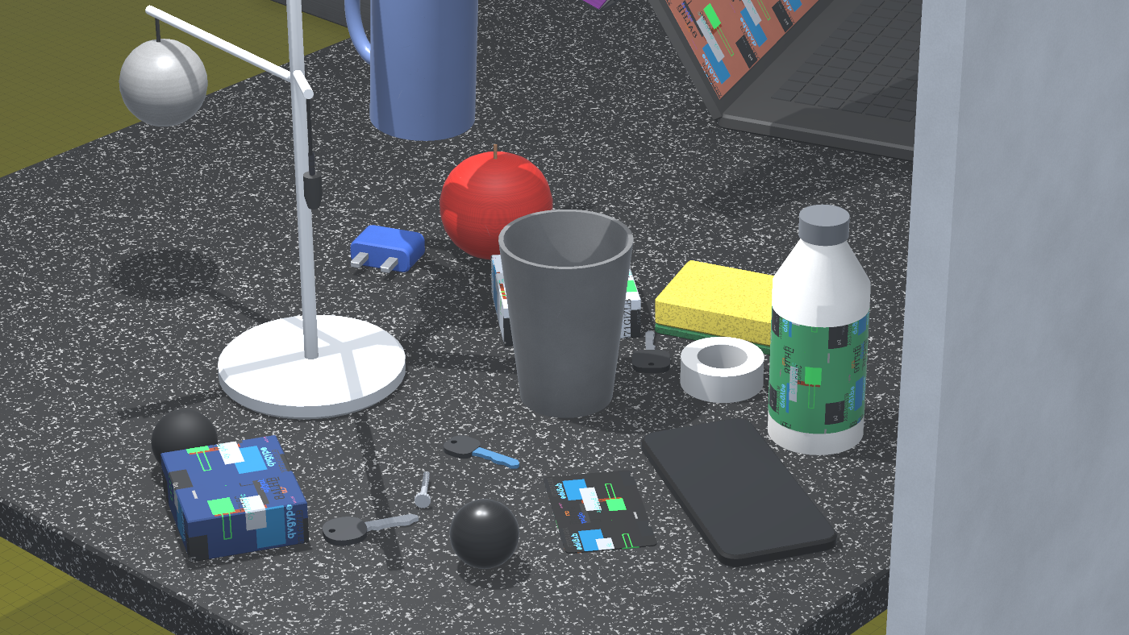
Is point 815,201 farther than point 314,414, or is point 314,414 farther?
point 815,201

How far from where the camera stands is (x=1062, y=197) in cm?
121.6

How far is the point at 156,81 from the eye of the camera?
1.864m

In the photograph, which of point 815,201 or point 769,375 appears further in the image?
point 815,201

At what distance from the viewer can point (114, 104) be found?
3.874 meters

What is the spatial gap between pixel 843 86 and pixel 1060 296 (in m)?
1.026

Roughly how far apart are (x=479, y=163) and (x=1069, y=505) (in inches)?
30.11

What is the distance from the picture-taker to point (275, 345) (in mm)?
1883

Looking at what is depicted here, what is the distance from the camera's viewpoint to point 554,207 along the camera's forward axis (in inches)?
82.49

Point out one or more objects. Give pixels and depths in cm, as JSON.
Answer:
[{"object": "key", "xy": [360, 529], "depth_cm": 170.5}, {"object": "box", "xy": [234, 498], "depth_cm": 168.9}]

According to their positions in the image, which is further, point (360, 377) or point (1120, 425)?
point (360, 377)

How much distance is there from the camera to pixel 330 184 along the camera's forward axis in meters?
2.130

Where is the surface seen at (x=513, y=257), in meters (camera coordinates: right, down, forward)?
(-0.031, -0.037, 1.778)

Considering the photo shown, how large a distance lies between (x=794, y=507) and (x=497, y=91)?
66.0 centimetres

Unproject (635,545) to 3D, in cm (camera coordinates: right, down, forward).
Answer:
(4.1, 13.2, 169.4)

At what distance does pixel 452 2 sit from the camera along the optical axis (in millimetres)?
1805

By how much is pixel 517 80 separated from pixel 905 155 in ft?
1.073

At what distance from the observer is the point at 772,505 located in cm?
171.8
